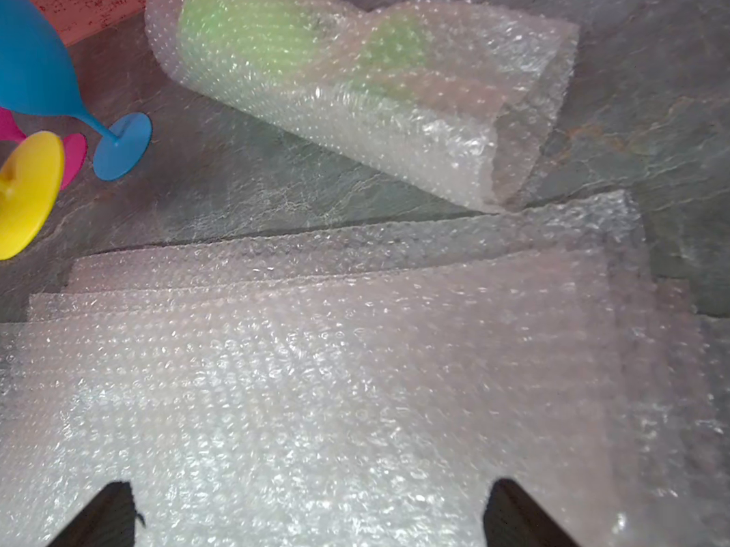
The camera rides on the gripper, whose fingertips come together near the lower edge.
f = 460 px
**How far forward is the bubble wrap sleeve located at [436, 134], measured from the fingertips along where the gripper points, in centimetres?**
Approx. 15.2 centimetres.

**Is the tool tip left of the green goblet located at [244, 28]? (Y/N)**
N

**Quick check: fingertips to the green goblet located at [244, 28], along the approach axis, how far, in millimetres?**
Still 266 millimetres.

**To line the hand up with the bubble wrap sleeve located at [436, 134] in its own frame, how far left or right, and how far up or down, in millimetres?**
You'd move 60 millimetres to the right and 38 millimetres up.

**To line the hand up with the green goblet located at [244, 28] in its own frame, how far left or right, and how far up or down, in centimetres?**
To line the gripper up with the green goblet located at [244, 28] in its own frame, it should move 4.0 centimetres to the left and 7.5 centimetres up.

